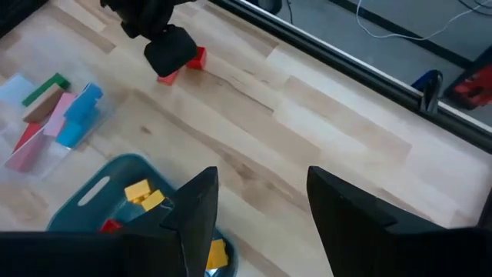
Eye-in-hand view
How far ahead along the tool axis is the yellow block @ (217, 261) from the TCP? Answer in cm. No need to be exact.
14 centimetres
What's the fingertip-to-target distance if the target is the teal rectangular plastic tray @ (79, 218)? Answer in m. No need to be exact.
0.31 metres
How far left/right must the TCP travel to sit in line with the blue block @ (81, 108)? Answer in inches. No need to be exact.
left 10 inches
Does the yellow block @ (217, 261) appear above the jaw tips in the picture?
no
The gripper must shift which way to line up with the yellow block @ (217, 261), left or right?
left
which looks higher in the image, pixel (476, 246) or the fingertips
the fingertips
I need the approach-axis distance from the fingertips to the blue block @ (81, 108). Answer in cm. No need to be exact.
27 centimetres
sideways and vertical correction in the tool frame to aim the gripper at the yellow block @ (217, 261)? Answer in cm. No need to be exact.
left 4 centimetres, down 20 centimetres
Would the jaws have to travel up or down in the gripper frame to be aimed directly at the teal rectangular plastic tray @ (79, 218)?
down
